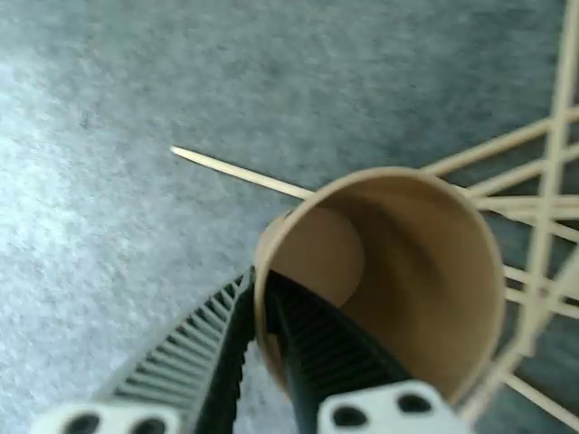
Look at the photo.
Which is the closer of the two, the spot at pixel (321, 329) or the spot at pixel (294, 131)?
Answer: The spot at pixel (321, 329)
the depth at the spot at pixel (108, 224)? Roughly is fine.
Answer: 23 centimeters
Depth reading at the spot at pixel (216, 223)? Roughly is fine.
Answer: 22 centimeters
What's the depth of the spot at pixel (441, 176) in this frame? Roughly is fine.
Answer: 21 centimeters
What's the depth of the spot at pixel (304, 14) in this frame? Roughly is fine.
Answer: 21 centimeters
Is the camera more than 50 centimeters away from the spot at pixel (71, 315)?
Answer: No
